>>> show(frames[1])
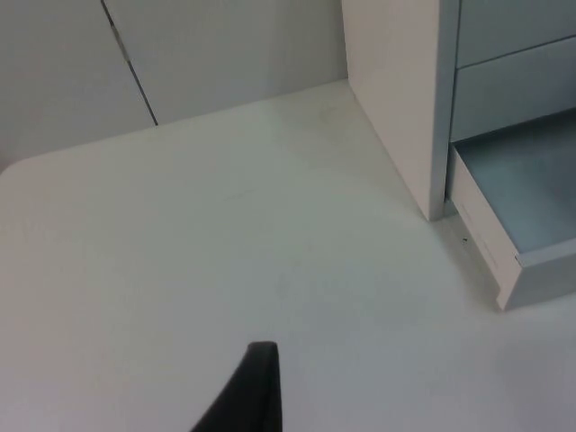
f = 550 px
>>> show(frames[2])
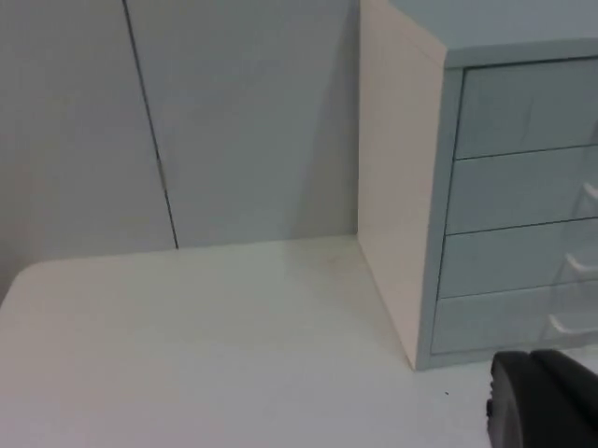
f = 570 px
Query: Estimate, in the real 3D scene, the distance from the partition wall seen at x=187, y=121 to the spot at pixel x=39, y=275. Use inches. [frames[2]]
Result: 11.7 in
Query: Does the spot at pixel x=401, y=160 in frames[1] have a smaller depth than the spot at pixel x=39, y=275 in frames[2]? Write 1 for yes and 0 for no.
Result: 1
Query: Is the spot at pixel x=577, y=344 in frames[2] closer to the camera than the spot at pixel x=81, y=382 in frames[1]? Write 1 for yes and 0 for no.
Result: 0
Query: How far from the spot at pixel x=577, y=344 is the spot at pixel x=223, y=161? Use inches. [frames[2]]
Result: 18.6 in
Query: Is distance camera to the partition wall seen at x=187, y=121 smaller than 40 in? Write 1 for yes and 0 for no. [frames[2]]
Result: 1
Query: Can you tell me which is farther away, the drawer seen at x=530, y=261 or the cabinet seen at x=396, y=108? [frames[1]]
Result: the cabinet
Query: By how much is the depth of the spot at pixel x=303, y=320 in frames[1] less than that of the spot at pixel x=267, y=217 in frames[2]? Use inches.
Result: 11.8 in
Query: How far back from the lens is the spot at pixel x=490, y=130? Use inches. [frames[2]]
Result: 18.1 in
